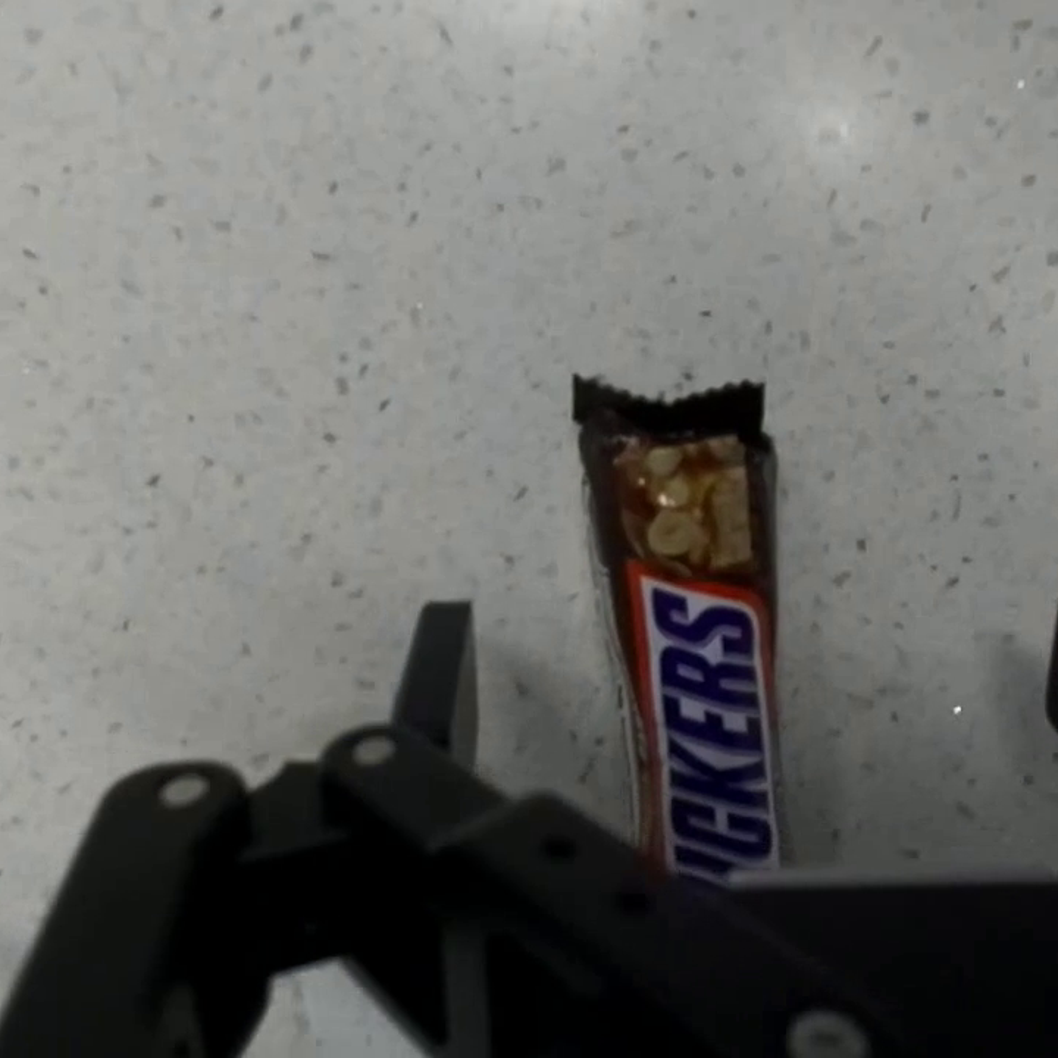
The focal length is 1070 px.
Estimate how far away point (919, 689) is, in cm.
20.5
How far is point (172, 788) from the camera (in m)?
0.107
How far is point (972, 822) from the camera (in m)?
0.210
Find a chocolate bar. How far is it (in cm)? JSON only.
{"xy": [678, 453], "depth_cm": 17.7}
